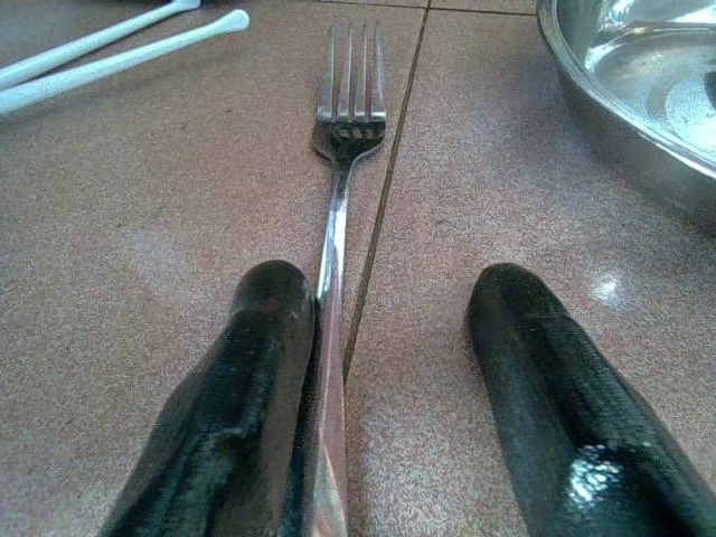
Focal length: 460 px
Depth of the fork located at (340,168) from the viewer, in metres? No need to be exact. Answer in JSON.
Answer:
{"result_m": 0.14}
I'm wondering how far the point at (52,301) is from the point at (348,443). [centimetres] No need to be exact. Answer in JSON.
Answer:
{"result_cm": 9}
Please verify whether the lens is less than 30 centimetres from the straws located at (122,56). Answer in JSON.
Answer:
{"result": true}
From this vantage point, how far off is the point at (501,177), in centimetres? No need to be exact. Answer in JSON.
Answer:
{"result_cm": 14}
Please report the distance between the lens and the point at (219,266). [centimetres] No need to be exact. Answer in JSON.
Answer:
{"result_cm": 12}
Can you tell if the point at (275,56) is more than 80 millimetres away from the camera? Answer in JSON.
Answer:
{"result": true}
